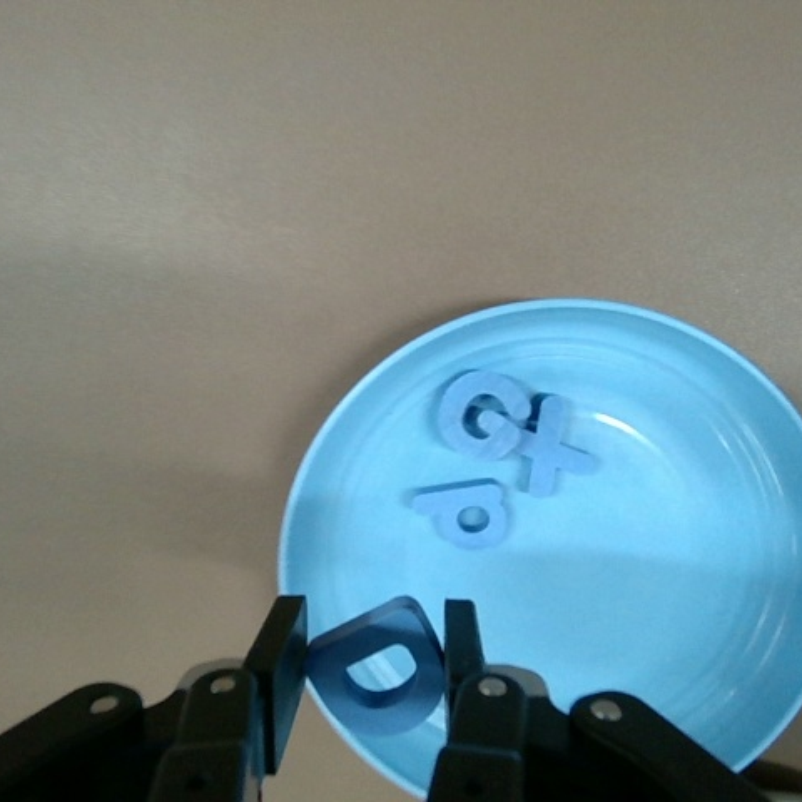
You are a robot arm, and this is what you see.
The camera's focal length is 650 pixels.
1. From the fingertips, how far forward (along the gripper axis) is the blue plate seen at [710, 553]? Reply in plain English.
Projected onto the approach axis, the distance from the fingertips to the blue plate seen at [710, 553] comes to 82 millimetres.
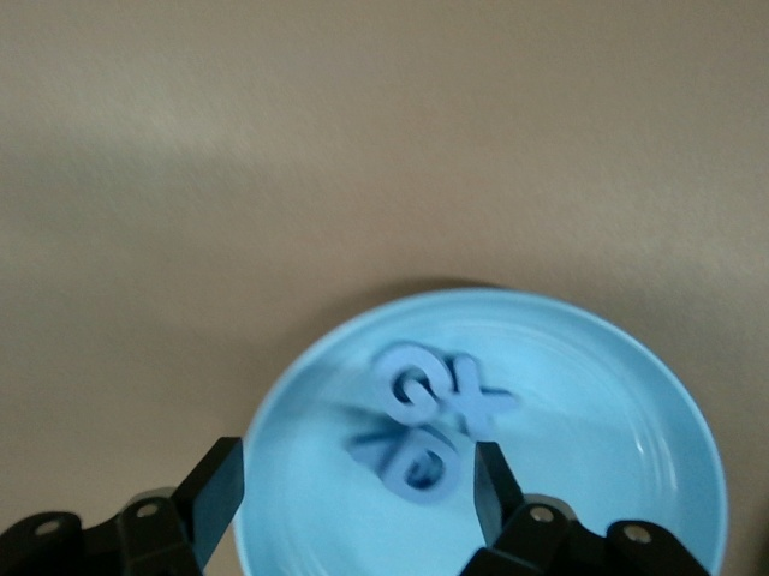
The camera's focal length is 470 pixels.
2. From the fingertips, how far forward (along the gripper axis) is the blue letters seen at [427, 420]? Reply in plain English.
Projected onto the approach axis, the distance from the fingertips to the blue letters seen at [427, 420] comes to 42 millimetres.
